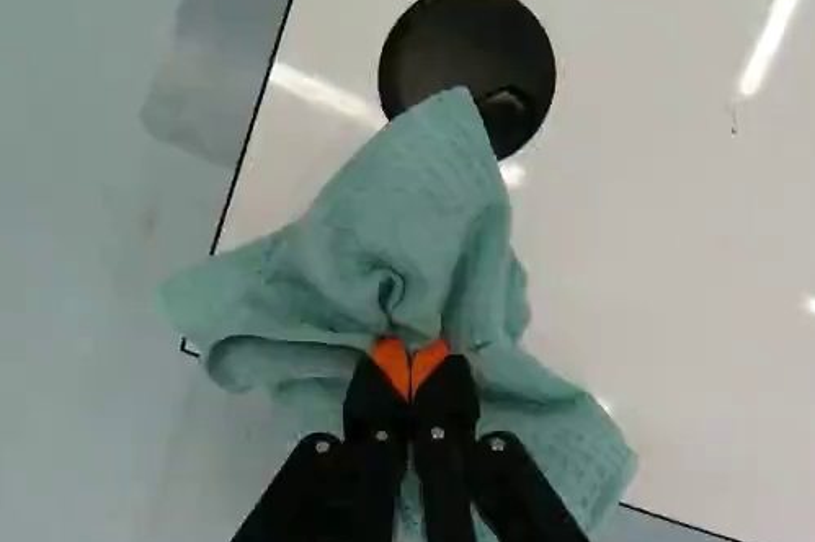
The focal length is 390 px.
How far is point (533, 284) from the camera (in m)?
0.213
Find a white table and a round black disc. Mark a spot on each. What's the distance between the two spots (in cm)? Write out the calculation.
White table: pixel (717, 296), depth ≈ 21.2 cm
Round black disc: pixel (441, 39), depth ≈ 19.8 cm
Difference in the image plane ≈ 20.1 cm
Depth difference = 21.2 - 19.8 = 1.4 cm
Distance = sqrt(difference in the image plane^2 + depth difference^2) = sqrt(20.1^2 + 1.4^2) = 20.1 cm
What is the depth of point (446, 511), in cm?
10.3
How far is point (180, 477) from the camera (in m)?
1.042
